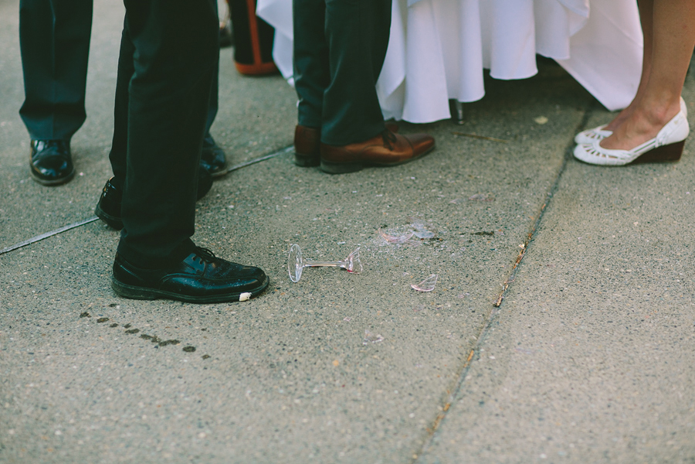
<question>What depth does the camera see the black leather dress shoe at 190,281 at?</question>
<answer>Approximately 5.1 feet.</answer>
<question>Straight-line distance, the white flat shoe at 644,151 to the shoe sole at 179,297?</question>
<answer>Approximately 3.6 feet.</answer>
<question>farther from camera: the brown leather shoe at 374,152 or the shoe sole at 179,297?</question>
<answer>The brown leather shoe.</answer>
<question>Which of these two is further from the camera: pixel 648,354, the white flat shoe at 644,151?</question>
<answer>The white flat shoe at 644,151.</answer>
